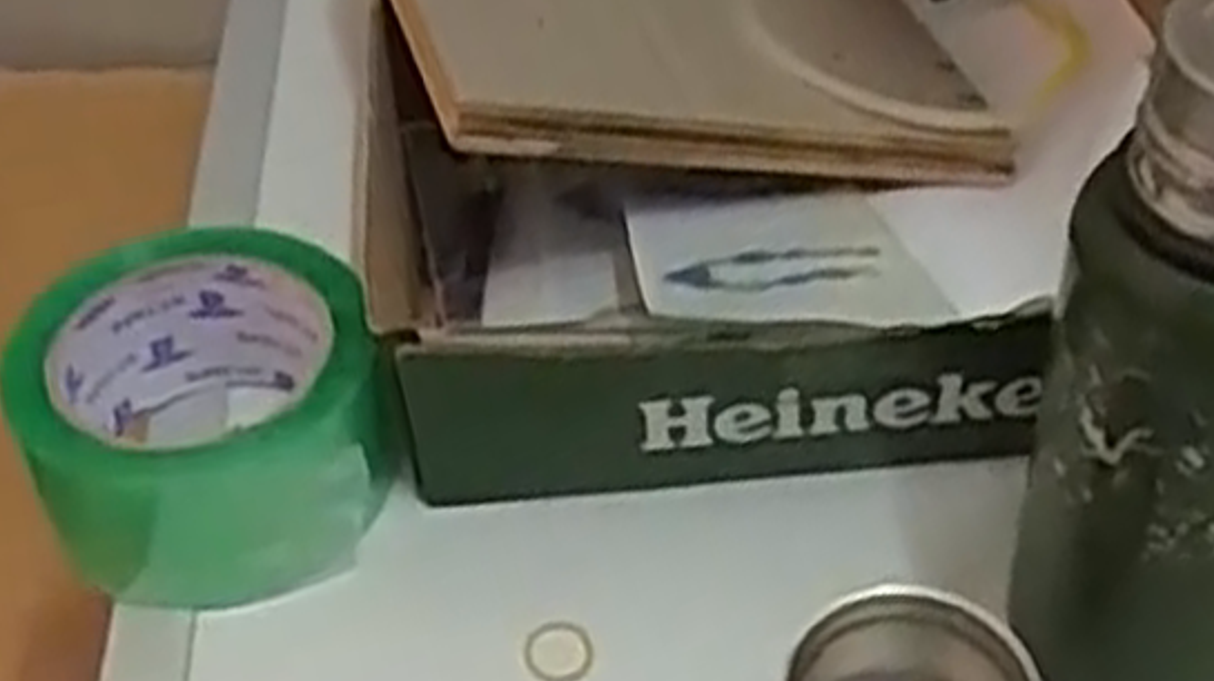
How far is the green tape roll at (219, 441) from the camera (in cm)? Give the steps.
Edges: (5, 417), (394, 417)
Real span ≈ 11.5 cm
Apparent span = 394 - 5 = 389 px
Focal length ≈ 1780 px
Distance = focal length * real span / apparent span = 1780 * 11.5 / 389 = 52.6 cm
